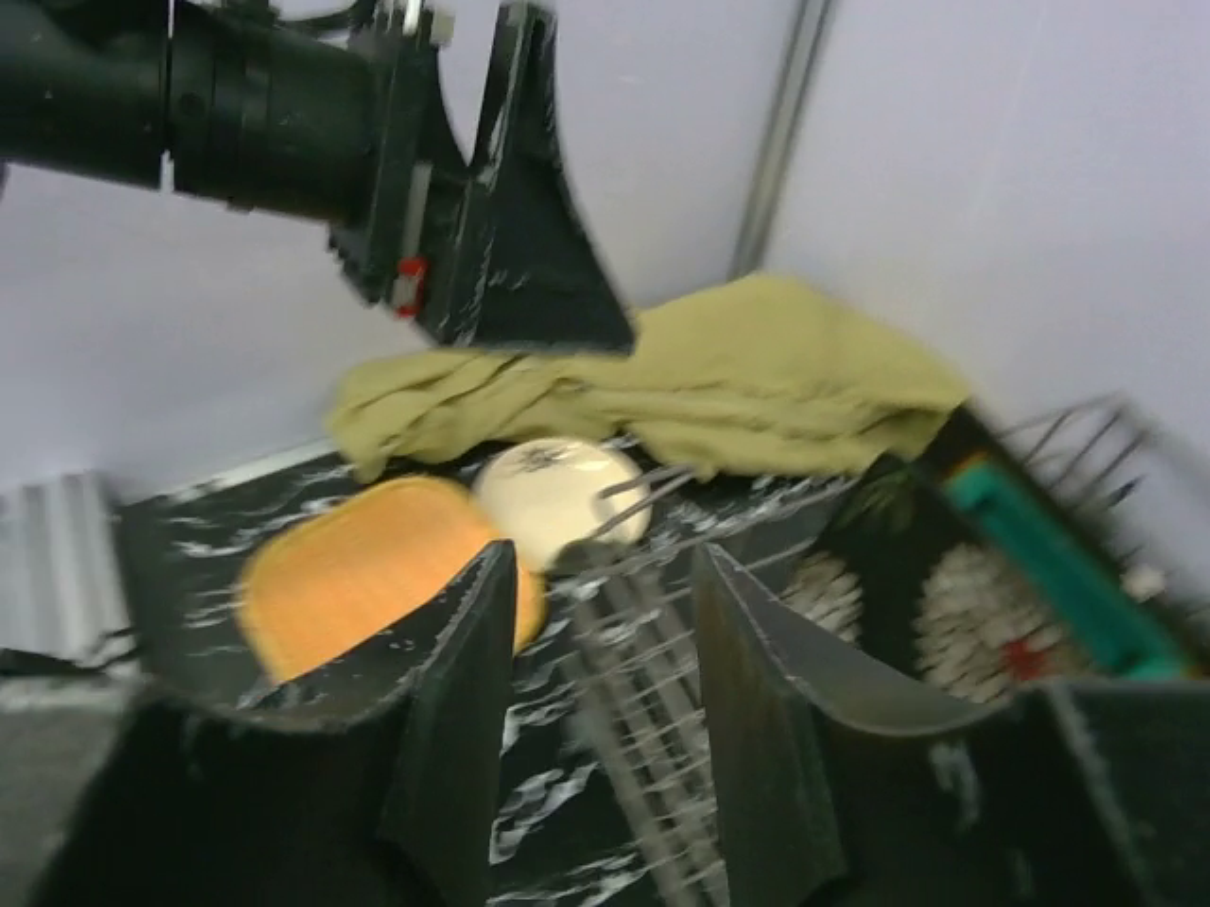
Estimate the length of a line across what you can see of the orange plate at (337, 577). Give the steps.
Actual span ≈ 20.1 cm
Edges: (246, 633), (470, 499)
Apparent span = √((470 - 246)² + (633 - 499)²) = 261 px
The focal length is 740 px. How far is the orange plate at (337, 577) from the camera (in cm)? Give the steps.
Distance from the camera = focal length · actual span / apparent span = 740 · 20.1 / 261 = 57.0 cm
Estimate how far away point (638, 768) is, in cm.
52.8
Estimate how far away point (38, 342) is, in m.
0.567
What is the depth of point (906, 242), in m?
0.718
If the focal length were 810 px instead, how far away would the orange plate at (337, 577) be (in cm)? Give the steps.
Distance from the camera = focal length · actual span / apparent span = 810 · 20.1 / 261 = 62.4 cm
